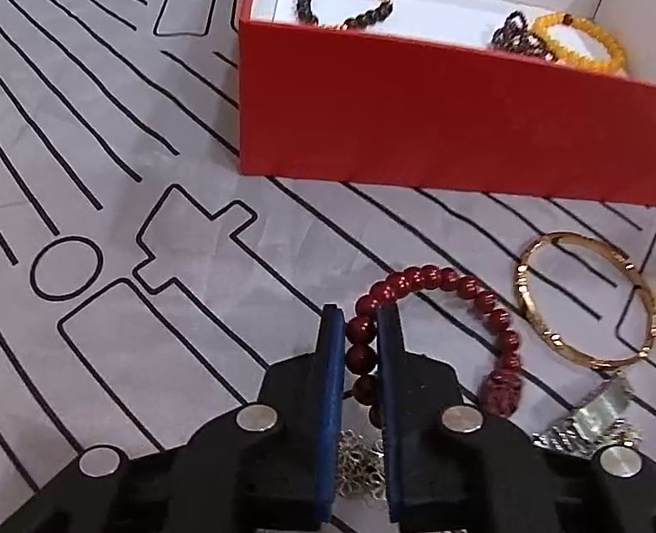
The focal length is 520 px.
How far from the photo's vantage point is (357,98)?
0.157m

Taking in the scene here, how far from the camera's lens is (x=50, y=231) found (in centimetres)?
16.4

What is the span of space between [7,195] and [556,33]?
0.316 m

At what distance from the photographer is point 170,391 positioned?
0.142m

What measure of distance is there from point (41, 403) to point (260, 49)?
0.408 feet

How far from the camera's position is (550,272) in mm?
179

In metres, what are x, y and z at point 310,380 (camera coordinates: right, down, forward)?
(-0.003, 0.022, 0.096)

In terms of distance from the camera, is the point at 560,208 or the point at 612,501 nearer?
the point at 612,501

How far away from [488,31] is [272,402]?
261 millimetres

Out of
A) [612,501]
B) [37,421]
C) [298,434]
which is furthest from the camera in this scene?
[37,421]

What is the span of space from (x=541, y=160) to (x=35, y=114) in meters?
0.212

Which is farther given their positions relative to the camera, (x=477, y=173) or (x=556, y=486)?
(x=477, y=173)

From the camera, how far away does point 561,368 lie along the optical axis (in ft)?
0.522

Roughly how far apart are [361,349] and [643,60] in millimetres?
267

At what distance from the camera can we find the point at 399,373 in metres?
0.095

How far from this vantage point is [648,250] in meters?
0.190

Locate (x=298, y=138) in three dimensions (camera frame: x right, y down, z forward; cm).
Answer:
(-1.0, -4.4, 17.2)

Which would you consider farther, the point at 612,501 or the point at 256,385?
the point at 256,385

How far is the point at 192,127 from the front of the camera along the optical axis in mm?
199

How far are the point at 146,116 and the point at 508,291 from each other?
15.9 centimetres

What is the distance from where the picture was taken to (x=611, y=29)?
0.282 metres

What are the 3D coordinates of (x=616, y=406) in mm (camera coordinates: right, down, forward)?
(93, 49, 146)

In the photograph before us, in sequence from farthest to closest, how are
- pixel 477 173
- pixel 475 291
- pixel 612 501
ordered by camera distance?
1. pixel 477 173
2. pixel 475 291
3. pixel 612 501
